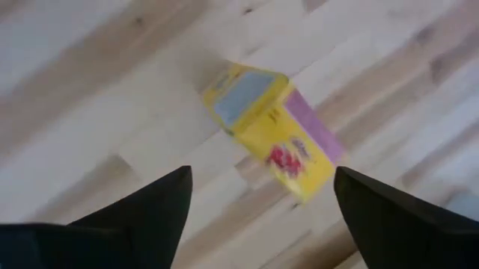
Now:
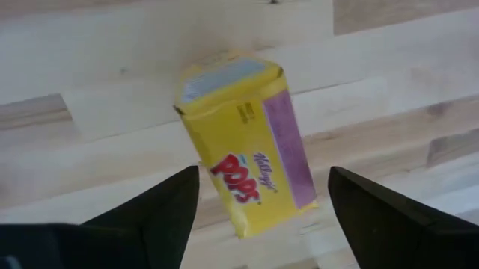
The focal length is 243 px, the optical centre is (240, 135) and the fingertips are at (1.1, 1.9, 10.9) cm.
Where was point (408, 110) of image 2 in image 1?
[398, 45]
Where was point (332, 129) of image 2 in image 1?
[337, 90]
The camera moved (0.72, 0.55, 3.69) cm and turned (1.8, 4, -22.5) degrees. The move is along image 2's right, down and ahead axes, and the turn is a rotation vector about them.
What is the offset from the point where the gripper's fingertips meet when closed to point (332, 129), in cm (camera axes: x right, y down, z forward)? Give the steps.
Match in image 1: (337, 90)
Lens distortion: small
Corrected for the turn = (337, 90) rotated by (-1.8, -4, 22.5) degrees = (326, 135)
Shift in x = 326 − 332 = -6 px, too small to triangulate
Depth by eye ≈ 24.4 cm
Right of the camera = (x − centre x) × depth / focal length = (332 − 240) × 24.4 / 243 = 9.2 cm
Down from the camera = (y − centre y) × depth / focal length = (129 − 135) × 24.4 / 243 = -0.6 cm
Offset = (right, down, depth) − fingertips = (9.2, -0.6, 24.4) − (1.1, 1.9, 10.9) = (8.1, -2.5, 13.5) cm
Would closing now pinch that exact spot? no
